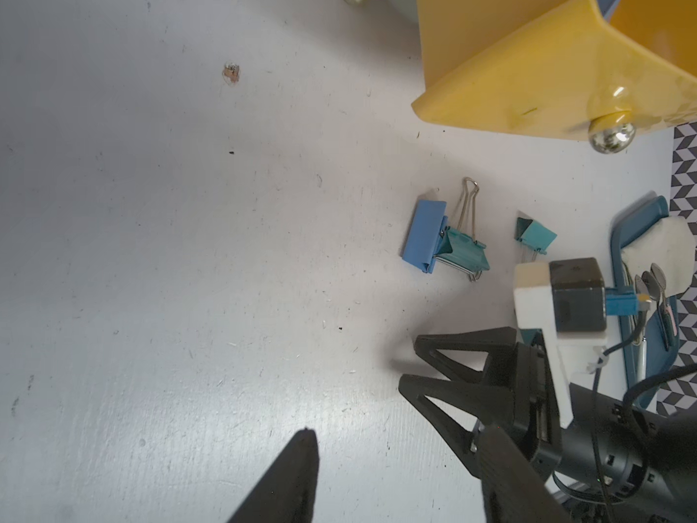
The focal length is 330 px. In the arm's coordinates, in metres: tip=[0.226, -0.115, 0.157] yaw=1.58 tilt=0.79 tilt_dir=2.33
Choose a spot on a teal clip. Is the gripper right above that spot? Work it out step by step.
Teal clip: at (461, 251)
Where the gripper would land: (251, 343)
Offset right in the image ~ 0.172 m
Offset up in the image ~ 0.057 m
Image right, in the arm's axes = (cos(yaw), sin(yaw)) = (cos(1.58), sin(1.58)) = (-0.009, 1.000)
Image up, in the arm's axes = (-sin(yaw), cos(yaw)) = (-1.000, -0.009)
Move = offset right * image right + offset up * image up = 0.172 * (-0.009, 1.000) + 0.057 * (-1.000, -0.009) = (-0.059, 0.171) m
Goal = tip + move = (0.226, -0.115) + (-0.059, 0.171) = (0.167, 0.056) m
Distance to move = sqrt((-0.059)**2 + 0.171**2) = 0.181 m
Lined up (within 0.02 m)? 0.181 >= 0.02, so no
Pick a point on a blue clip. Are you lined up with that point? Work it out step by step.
Blue clip: at (428, 223)
Where the gripper would land: (251, 343)
Offset right in the image ~ 0.134 m
Offset up in the image ~ 0.078 m
Image right, in the arm's axes = (cos(yaw), sin(yaw)) = (cos(1.58), sin(1.58)) = (-0.009, 1.000)
Image up, in the arm's axes = (-sin(yaw), cos(yaw)) = (-1.000, -0.009)
Move = offset right * image right + offset up * image up = 0.134 * (-0.009, 1.000) + 0.078 * (-1.000, -0.009) = (-0.079, 0.133) m
Goal = tip + move = (0.226, -0.115) + (-0.079, 0.133) = (0.147, 0.018) m
Distance to move = sqrt((-0.079)**2 + 0.133**2) = 0.155 m
Lined up (within 0.02 m)? 0.155 >= 0.02, so no
